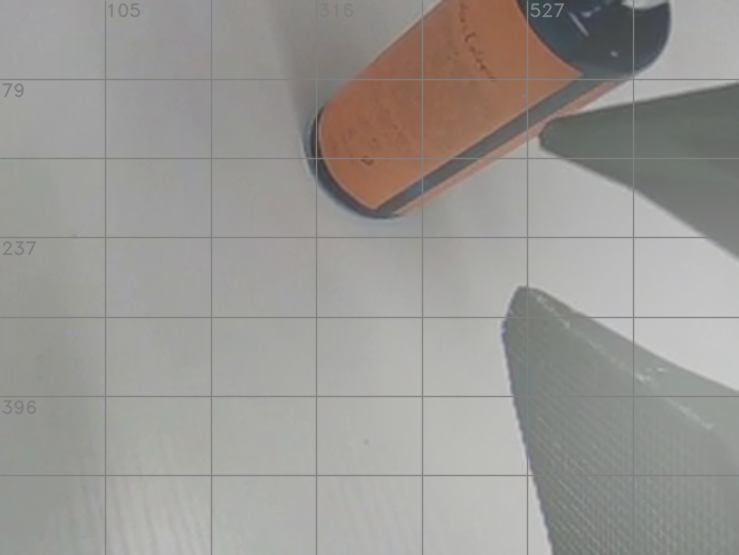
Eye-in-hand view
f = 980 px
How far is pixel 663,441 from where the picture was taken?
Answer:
10.1 cm
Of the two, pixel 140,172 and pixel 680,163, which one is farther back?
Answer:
pixel 140,172
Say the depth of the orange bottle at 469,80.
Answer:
31.4 cm
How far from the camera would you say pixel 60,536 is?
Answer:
29.5 cm
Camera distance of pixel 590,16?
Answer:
28.7 cm
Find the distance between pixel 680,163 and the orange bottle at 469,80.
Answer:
7.5 cm
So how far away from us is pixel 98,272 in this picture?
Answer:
32.5 cm
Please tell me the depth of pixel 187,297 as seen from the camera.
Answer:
34.1 cm
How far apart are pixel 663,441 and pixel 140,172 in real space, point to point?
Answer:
27.4 cm
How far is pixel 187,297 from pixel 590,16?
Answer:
16.2 cm
